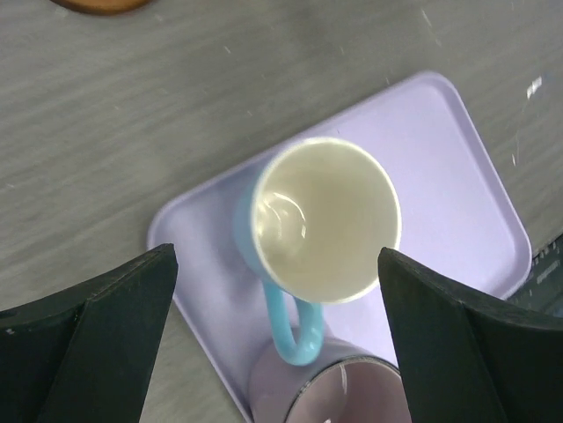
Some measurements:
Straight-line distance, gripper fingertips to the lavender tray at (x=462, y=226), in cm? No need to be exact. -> 25 centimetres from the fingertips.
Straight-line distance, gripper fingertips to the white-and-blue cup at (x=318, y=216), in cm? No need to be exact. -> 11 centimetres from the fingertips.
